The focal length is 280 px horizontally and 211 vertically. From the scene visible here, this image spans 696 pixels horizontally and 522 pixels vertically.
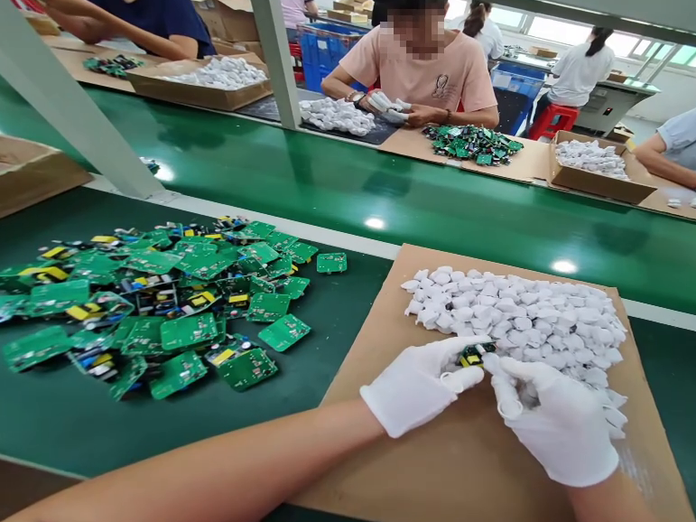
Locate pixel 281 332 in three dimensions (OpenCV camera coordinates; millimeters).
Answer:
(-71, 108, 375)

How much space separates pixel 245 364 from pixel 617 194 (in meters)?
0.896

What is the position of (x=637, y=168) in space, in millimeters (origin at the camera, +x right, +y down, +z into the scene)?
(829, -352, 597)

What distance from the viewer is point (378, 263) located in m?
0.452

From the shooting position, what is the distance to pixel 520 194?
0.709 metres

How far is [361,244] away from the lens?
0.477m

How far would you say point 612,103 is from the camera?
2073mm

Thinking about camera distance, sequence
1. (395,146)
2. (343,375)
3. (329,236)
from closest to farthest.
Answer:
(343,375) < (329,236) < (395,146)

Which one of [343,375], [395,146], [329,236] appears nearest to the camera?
[343,375]

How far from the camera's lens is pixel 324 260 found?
1.462 feet

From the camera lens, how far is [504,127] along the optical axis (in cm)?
233.8

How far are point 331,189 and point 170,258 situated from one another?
0.857 m

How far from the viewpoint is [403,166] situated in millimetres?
744

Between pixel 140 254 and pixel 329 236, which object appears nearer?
pixel 140 254

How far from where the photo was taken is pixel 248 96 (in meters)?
0.864

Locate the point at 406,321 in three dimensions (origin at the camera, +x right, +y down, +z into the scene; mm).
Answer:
(77, 106, 377)

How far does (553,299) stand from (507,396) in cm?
18.7

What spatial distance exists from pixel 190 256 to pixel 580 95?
325.1 cm

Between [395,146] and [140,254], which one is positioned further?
[395,146]

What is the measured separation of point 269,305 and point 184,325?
0.262ft

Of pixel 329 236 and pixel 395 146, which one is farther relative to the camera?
pixel 395 146

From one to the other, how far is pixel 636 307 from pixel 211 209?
2.446 ft

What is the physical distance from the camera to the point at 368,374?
0.344 metres
